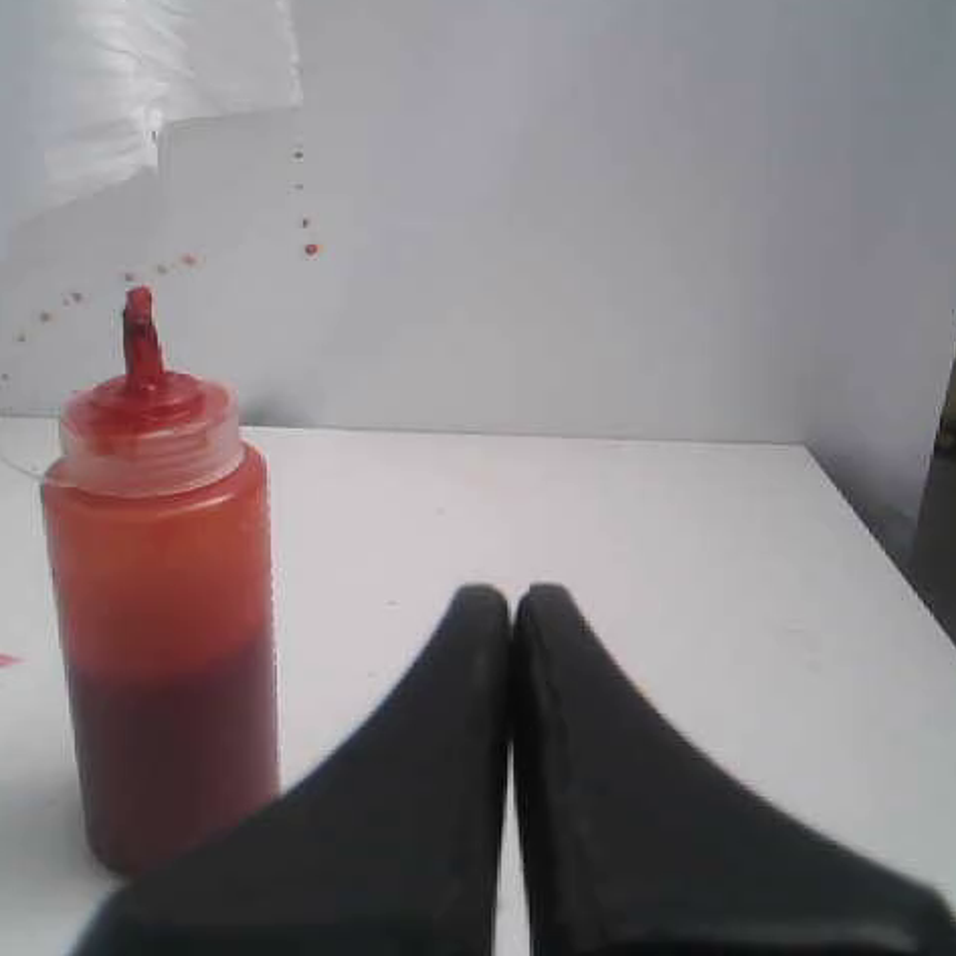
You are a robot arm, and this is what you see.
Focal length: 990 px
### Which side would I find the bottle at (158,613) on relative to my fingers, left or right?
Left

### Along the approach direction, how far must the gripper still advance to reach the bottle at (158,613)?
17.4 cm

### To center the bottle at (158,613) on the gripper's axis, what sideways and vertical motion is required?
10.5 cm left, 9.0 cm down

